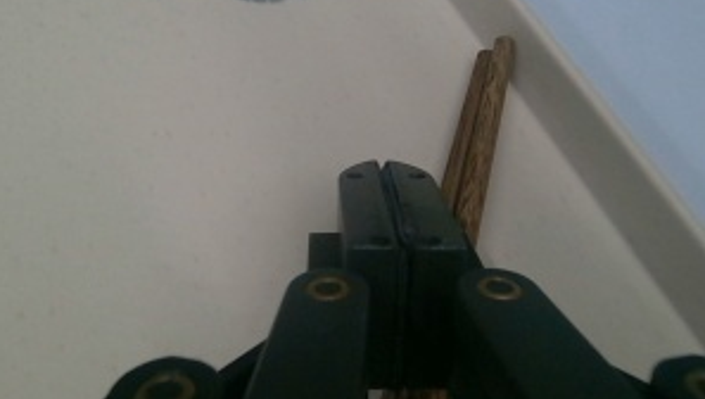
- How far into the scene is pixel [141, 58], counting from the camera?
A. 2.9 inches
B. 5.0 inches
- B
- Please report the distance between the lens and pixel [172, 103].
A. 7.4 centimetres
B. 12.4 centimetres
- B
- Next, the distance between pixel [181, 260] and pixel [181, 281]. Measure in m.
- 0.005 metres
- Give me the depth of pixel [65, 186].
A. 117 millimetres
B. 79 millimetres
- A
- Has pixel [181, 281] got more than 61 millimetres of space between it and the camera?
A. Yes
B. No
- A
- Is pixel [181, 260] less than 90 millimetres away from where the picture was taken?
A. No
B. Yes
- A
